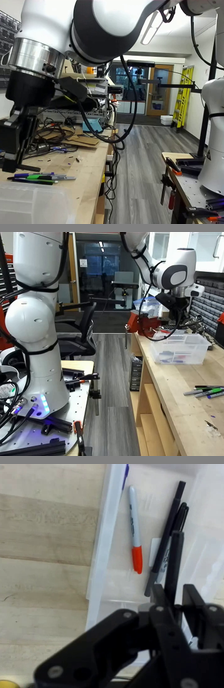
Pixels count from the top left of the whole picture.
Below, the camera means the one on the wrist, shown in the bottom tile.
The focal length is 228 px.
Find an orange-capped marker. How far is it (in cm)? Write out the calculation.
Pixel: (134, 523)
Edges: (131, 485), (138, 573)
Apparent size = √((138 − 131)² + (573 − 485)²) = 88 px
Physical size ≈ 13.2 cm
Distance = focal length × physical size ÷ apparent size = 228 × 13.2 ÷ 88 = 34.2 cm
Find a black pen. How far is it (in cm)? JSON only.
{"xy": [175, 560], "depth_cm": 15.7}
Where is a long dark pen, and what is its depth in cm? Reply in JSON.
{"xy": [165, 539], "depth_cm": 34.6}
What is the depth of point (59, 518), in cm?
31.6
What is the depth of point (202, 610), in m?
0.134
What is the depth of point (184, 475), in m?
0.309
